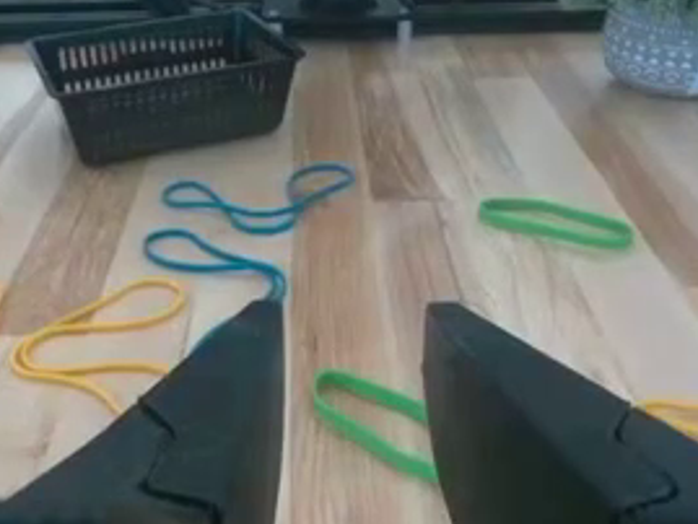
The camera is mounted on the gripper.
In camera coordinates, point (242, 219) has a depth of 0.441 meters.
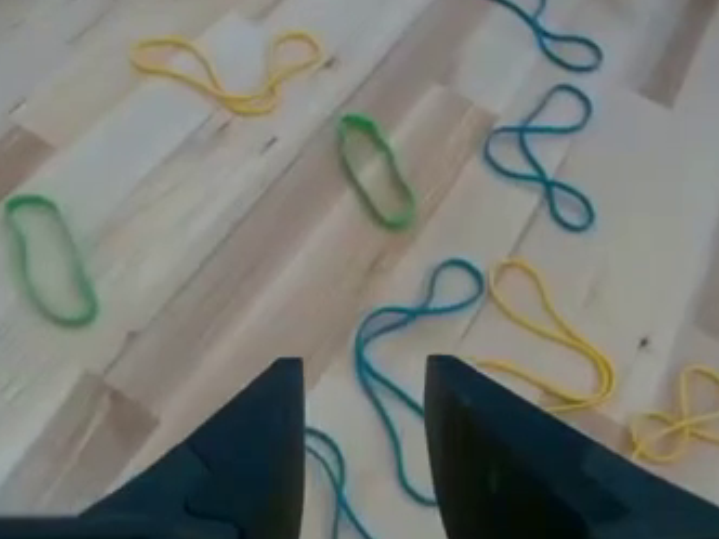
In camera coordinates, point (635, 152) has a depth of 0.431 meters.
